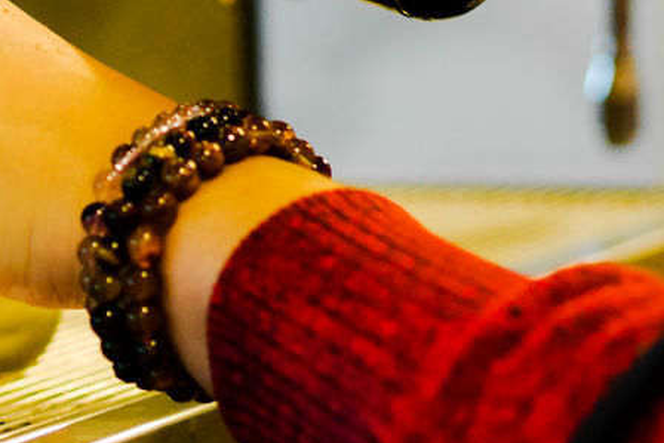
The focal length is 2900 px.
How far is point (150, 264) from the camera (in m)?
0.775
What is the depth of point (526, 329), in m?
0.726
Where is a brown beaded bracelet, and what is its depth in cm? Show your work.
Position in the image: (147, 222)
Opposite edges: (105, 356), (215, 101)
Span in the image = sqrt((215 - 105)^2 + (356 - 101)^2) = 278 px
Real span: about 7.5 cm
Depth = focal length * real span / span in the image = 2900 * 7.5 / 278 = 78.2 cm
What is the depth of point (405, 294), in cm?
74.6
